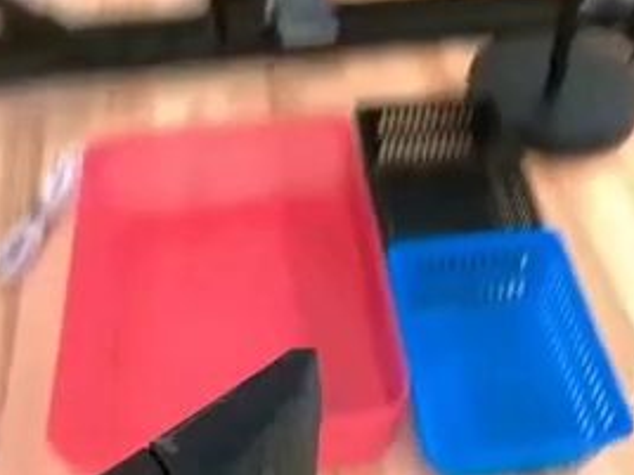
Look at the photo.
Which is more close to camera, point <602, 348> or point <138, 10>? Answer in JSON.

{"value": "point <602, 348>"}

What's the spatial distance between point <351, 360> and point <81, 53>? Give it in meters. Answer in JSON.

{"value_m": 0.39}

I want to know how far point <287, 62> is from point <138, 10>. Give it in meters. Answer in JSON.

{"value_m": 0.17}

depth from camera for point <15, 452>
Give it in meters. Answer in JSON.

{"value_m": 0.47}

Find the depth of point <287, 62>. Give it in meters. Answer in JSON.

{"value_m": 0.72}

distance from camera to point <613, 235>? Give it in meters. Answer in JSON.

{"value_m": 0.55}

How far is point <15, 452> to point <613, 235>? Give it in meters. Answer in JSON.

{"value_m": 0.42}

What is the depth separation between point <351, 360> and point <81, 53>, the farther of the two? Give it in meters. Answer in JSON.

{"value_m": 0.21}

